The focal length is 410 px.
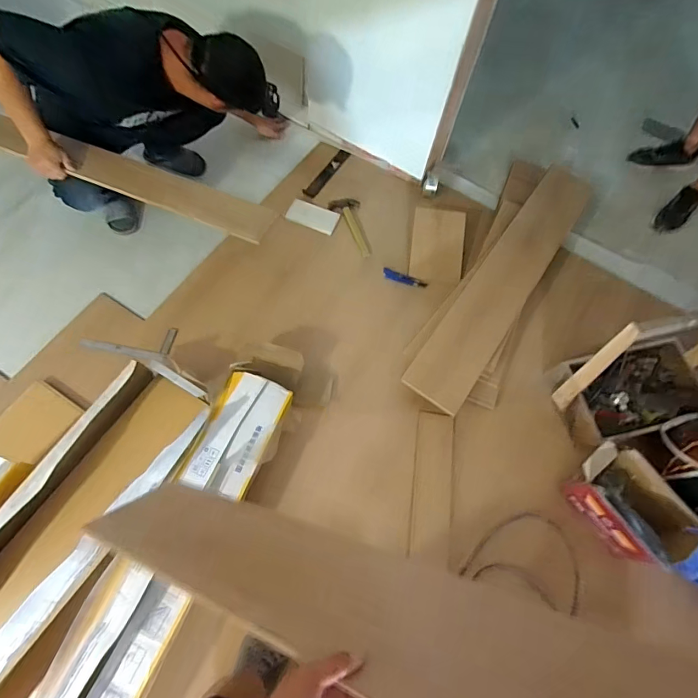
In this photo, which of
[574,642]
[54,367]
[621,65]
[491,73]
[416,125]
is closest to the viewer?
[574,642]

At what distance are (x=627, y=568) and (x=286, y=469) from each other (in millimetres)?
988

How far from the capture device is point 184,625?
41.42 inches

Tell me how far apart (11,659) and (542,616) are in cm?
132.5

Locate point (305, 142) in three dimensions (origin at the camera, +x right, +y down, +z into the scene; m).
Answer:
(-0.178, -0.855, 1.700)

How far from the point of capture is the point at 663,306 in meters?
1.41

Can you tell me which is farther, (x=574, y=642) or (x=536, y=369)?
(x=536, y=369)

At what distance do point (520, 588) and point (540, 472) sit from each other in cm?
34.1

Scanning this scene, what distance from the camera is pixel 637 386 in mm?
1345

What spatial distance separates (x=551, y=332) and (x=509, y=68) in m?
1.72

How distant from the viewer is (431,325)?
136.9cm

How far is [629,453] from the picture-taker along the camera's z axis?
115.7 centimetres

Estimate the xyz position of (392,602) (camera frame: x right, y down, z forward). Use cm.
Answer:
(12.0, 69.5, 112.8)

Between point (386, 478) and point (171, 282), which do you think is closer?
point (386, 478)

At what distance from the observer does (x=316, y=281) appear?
149.3cm

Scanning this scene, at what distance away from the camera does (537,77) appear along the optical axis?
2.23 m

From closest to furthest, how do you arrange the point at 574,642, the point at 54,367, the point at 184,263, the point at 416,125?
the point at 574,642, the point at 54,367, the point at 416,125, the point at 184,263

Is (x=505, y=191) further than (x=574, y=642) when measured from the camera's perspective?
Yes

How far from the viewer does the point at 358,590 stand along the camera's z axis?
1140 mm

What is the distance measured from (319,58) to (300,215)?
559mm

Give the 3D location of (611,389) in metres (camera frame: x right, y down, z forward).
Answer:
(0.860, 0.132, 1.348)

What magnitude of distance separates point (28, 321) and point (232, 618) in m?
1.24

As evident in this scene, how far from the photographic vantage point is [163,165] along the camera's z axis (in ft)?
4.84
